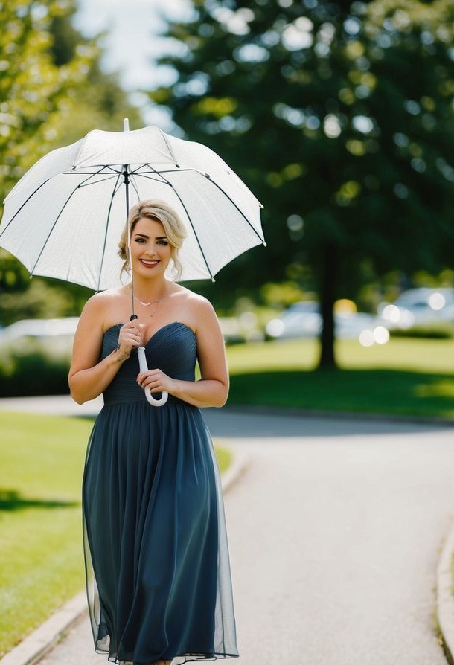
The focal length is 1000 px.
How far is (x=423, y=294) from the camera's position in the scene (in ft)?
199

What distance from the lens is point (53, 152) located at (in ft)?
16.4

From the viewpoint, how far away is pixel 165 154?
4.72 m

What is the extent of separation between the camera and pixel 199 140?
83.3 feet

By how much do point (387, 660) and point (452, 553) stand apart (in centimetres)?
259

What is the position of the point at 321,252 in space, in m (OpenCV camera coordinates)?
(2.49, -2.12, 26.40)

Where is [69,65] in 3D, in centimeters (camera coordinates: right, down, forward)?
(-202, -343, 1274)

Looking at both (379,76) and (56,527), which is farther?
(379,76)

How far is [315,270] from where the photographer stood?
2859 cm

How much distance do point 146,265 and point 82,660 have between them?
265 centimetres

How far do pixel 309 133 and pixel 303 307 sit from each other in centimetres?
2470

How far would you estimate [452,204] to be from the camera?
2522 centimetres

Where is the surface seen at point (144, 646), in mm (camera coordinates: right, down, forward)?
(-360, 1372, 4402)

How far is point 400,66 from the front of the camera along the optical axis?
24.2 m

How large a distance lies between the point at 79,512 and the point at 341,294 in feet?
71.1

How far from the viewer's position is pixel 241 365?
30741 millimetres

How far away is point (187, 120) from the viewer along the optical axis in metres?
26.3

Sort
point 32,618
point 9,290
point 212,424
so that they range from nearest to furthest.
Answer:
point 32,618 < point 212,424 < point 9,290

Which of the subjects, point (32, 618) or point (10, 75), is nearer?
point (32, 618)

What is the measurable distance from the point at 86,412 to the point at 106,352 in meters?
17.6

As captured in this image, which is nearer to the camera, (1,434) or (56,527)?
(56,527)

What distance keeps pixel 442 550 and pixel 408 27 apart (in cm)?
1876

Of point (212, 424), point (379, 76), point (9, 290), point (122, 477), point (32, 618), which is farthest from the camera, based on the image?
point (9, 290)
